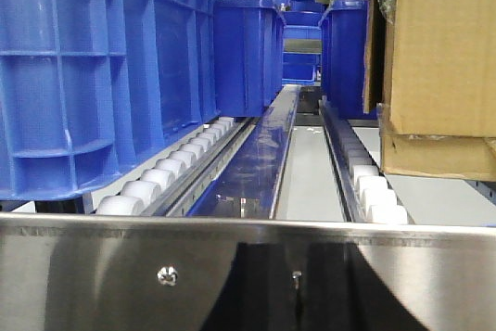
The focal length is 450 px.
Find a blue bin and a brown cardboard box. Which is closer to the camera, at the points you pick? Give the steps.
Blue bin: pixel (345, 18), depth ≈ 65.2 cm
Brown cardboard box: pixel (483, 56), depth ≈ 33.4 cm
Comparison: 33.4 < 65.2
Closer to the camera: brown cardboard box
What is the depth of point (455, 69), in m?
0.337
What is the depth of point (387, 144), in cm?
37.1
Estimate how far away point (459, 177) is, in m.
0.369
